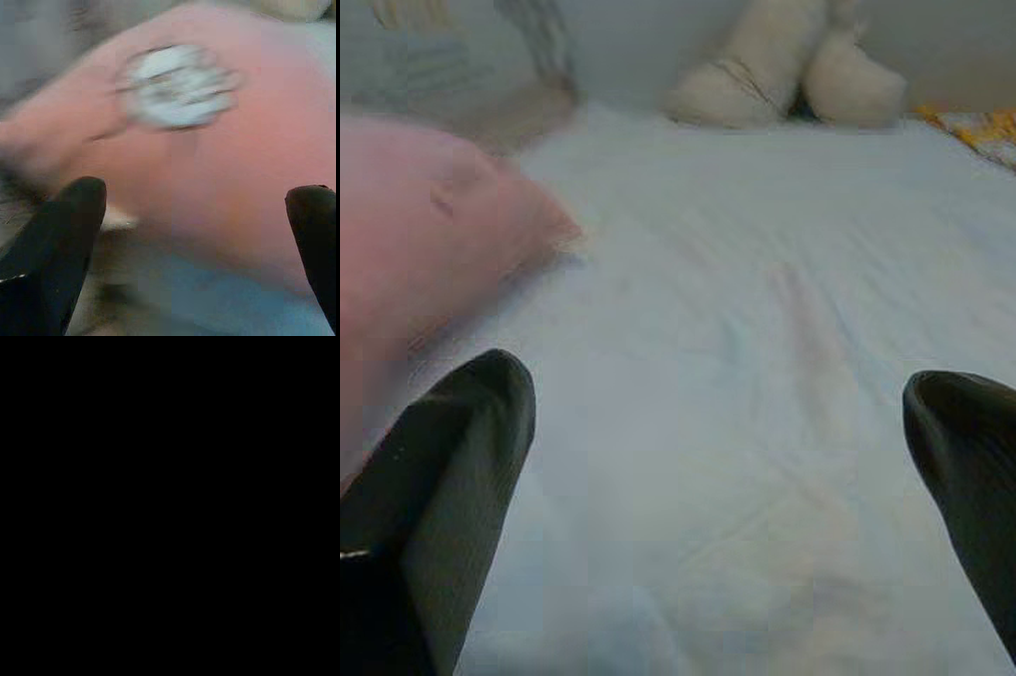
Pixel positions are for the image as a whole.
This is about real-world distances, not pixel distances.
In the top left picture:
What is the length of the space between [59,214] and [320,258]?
0.071m

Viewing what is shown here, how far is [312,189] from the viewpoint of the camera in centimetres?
9.1

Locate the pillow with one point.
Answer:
(227, 160)

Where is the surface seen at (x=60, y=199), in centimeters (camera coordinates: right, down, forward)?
(-3.0, 0.9, 8.1)

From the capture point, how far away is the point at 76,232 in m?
0.072

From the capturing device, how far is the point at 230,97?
0.207m

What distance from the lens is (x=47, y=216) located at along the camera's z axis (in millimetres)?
72

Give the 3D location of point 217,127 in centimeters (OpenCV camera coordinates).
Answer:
(3.4, -2.8, 19.7)

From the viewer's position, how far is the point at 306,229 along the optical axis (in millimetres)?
85

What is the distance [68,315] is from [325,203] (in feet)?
0.245

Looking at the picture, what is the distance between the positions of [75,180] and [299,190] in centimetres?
7.5

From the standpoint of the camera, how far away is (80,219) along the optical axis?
0.076 meters

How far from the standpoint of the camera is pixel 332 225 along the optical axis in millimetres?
72

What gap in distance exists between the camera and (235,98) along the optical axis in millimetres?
209
